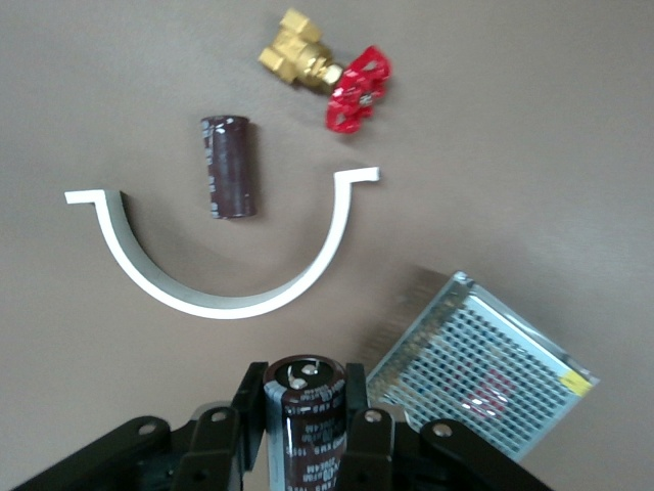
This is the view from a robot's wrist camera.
[request] Determine whether the upright electrolytic capacitor at [306, 414] is positioned at a distance of less than 2.4 in from the camera. Yes or no?
[reply] no
[request] Now find how far the spot at [90, 286] is from the upright electrolytic capacitor at [306, 414]. Answer in inches.
[reply] 9.1 in
[request] Camera-to-spot at [90, 286] range, in inches?
[reply] 11.2 in
[request] What distance is the spot at [93, 240] from the camera at, in inches?
[reply] 11.0 in
[request] Compute the depth of the spot at [405, 307] in camera coordinates. Answer in inches.
[reply] 11.0 in
